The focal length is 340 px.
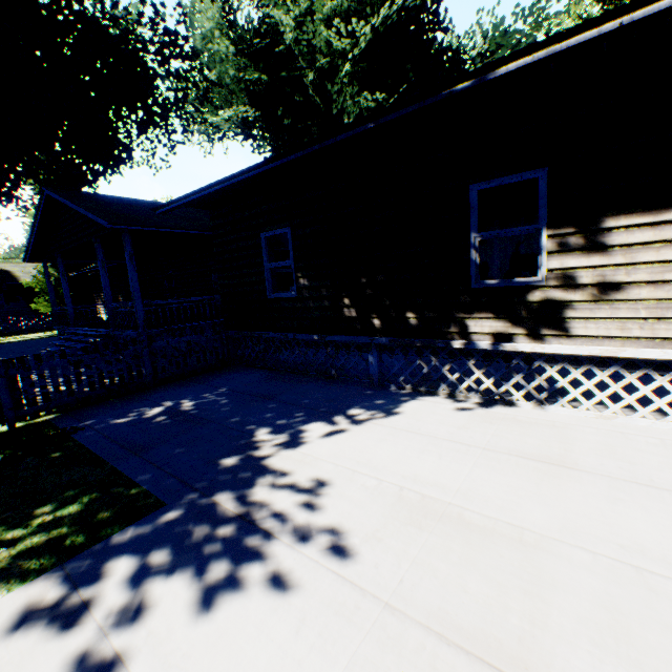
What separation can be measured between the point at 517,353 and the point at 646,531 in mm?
2896

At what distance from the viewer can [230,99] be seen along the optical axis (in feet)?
106

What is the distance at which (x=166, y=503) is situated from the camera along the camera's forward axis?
3.65 metres

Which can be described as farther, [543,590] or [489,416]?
[489,416]

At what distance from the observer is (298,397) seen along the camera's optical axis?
6.75 m

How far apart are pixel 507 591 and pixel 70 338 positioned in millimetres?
16957

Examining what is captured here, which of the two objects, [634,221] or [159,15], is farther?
[159,15]

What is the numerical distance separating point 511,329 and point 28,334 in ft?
115

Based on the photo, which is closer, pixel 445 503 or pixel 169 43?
pixel 445 503

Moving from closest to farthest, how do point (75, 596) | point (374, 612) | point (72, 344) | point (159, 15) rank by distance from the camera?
point (374, 612), point (75, 596), point (72, 344), point (159, 15)

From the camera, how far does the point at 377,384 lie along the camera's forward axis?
6973mm

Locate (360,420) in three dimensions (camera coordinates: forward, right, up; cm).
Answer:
(541, 40, -136)

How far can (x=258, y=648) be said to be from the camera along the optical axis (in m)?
2.11

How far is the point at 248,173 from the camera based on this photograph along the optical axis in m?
6.47

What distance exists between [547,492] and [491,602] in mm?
1500

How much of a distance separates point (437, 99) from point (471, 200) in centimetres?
160

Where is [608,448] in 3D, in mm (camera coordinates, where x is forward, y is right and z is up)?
(4027, 3266, -1353)

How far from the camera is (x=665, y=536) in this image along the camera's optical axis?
8.89 feet

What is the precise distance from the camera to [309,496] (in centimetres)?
358

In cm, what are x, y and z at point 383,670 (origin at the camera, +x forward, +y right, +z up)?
(194, 28, -193)

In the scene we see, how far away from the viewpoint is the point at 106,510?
3.61 meters

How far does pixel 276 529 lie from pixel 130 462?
107 inches

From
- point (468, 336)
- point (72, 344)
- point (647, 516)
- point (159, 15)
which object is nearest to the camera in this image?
point (647, 516)
